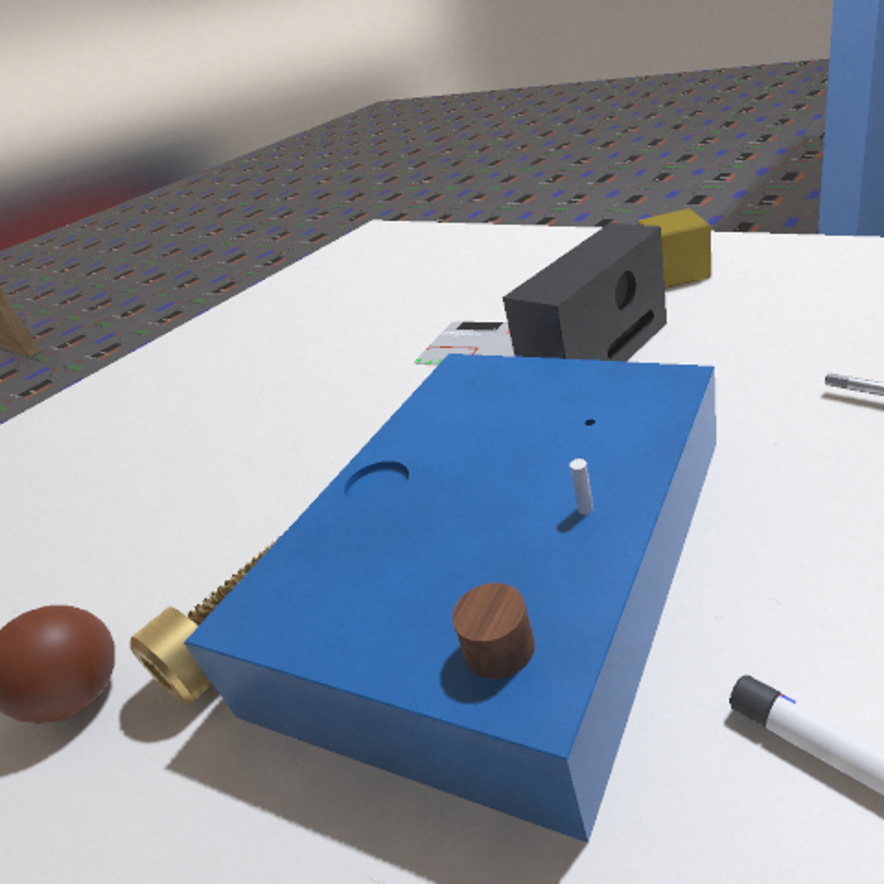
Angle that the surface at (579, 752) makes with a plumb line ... 2 degrees
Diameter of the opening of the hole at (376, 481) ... 2.5 cm
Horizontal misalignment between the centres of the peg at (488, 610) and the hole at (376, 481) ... 9.7 cm
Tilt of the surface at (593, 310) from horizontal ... 90 degrees
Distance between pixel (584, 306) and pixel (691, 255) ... 13.5 cm
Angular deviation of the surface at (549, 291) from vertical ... 90 degrees
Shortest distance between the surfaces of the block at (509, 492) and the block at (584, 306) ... 1.6 cm
